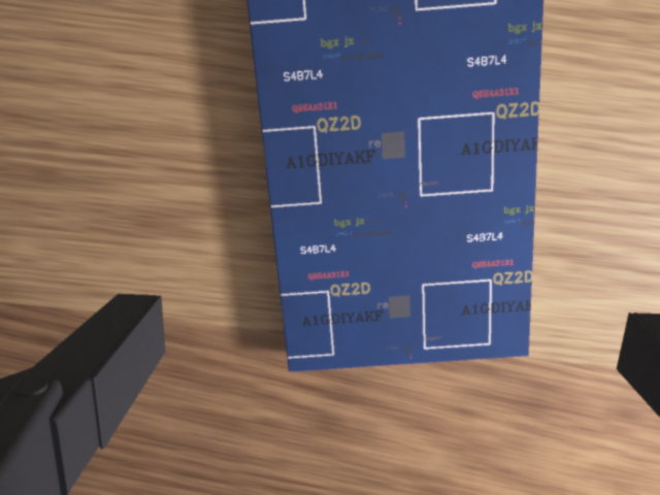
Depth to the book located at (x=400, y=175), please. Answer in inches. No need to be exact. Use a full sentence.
The camera sees the book located at (x=400, y=175) at a depth of 13 inches.
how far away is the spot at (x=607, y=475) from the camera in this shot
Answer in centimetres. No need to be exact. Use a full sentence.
The distance between the lens and the spot at (x=607, y=475) is 44 centimetres.
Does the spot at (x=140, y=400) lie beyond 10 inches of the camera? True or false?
true
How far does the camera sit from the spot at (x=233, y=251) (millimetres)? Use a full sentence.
Along the camera's viewing axis, the spot at (x=233, y=251) is 378 millimetres out.
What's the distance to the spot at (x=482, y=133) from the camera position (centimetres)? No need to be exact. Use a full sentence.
Measured from the camera, the spot at (x=482, y=133) is 33 centimetres away.
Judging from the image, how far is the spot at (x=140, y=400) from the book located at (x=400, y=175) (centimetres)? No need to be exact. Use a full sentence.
Measured point to point, the spot at (x=140, y=400) and the book located at (x=400, y=175) are 26 centimetres apart.
